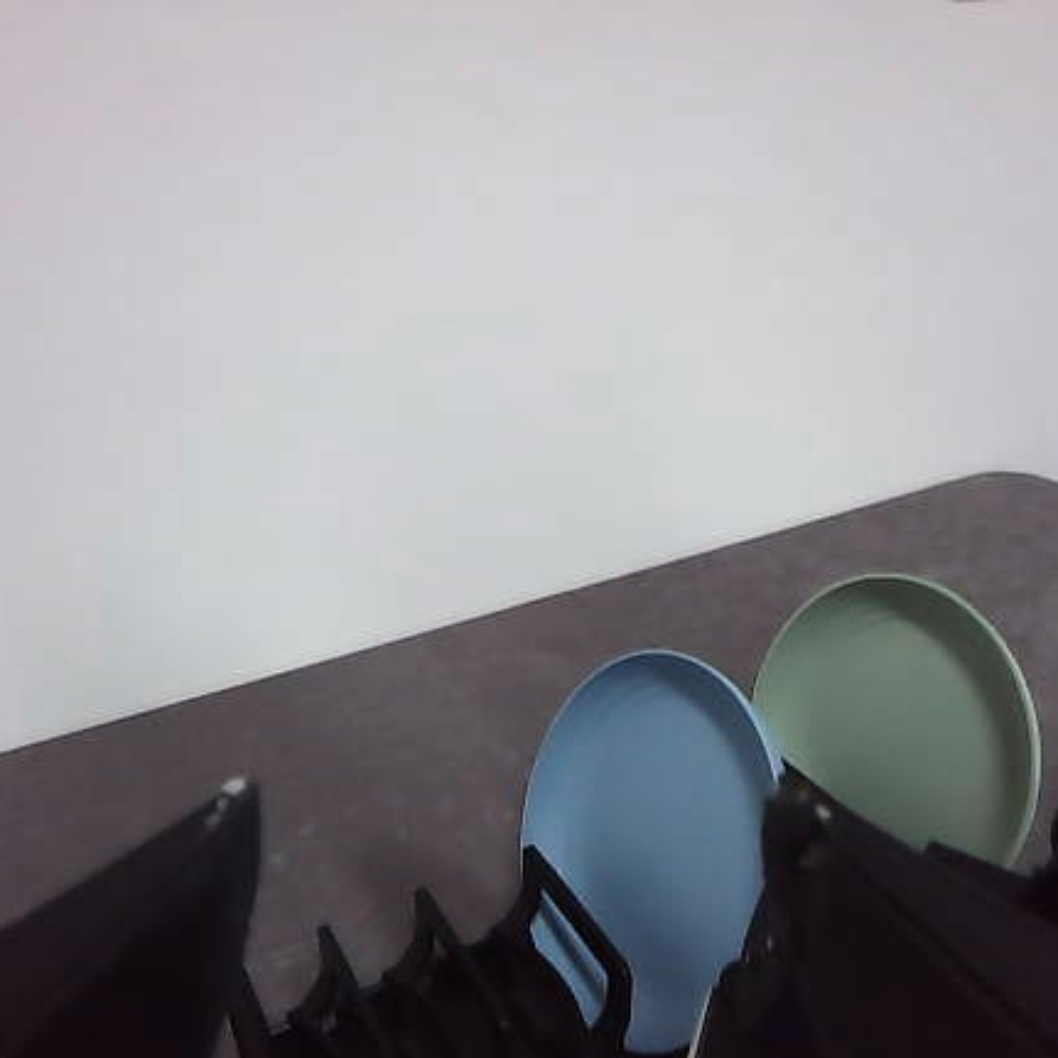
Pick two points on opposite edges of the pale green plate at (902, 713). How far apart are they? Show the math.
True size ≈ 18.0 cm
Edges: (780, 626), (1040, 785)
Size in the image = √((1040 - 780)² + (785 - 626)²) = 305 px
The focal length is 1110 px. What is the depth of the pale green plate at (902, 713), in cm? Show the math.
Depth = focal length × true size / size in the image = 1110 × 18.0 / 305 = 65.5 cm
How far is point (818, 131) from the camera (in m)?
0.937
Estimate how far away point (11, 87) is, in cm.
67.9
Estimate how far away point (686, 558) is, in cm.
107.4
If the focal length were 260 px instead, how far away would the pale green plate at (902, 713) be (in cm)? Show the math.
Depth = focal length × true size / size in the image = 260 × 18.0 / 305 = 15.3 cm
